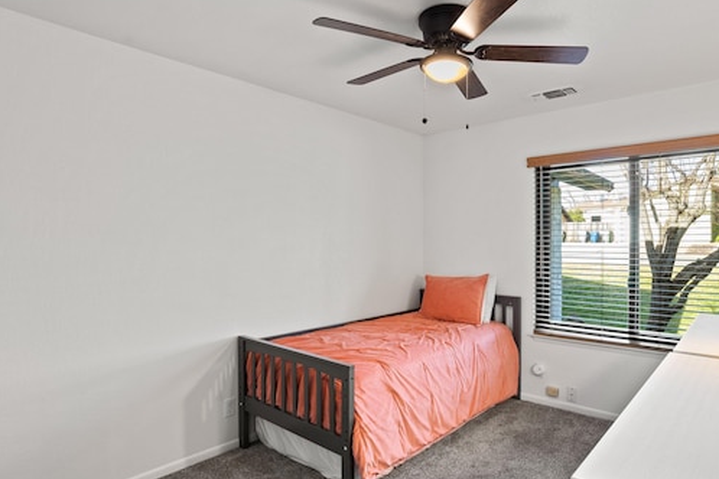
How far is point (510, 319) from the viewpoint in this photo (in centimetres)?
372

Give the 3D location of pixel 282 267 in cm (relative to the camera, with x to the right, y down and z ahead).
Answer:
(-53, 20, 324)

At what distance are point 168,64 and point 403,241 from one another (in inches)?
91.8

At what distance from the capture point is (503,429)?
120 inches

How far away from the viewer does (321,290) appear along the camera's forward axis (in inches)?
138

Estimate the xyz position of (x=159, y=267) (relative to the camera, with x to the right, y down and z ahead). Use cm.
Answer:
(-112, 16, 267)

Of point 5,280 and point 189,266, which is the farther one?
point 189,266

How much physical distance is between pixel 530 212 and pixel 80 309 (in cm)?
312

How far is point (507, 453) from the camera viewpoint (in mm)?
2684

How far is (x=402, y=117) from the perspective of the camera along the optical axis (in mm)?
3779

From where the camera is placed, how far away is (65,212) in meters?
2.35

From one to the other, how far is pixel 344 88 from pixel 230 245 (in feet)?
4.26

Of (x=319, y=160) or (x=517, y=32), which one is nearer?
(x=517, y=32)

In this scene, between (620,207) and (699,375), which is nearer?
(699,375)

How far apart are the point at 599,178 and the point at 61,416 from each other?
3677 millimetres

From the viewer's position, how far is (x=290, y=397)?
2.57m

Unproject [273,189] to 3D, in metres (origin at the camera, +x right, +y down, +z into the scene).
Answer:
(-0.58, -0.34, 3.20)

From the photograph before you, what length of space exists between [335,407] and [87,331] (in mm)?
1309

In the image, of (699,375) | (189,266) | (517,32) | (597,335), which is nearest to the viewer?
(699,375)

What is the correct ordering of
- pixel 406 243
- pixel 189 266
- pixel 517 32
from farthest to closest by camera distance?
pixel 406 243
pixel 189 266
pixel 517 32

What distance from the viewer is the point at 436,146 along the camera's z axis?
4.29 metres

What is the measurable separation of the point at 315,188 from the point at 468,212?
1438 millimetres

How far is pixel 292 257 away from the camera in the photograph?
3306 millimetres
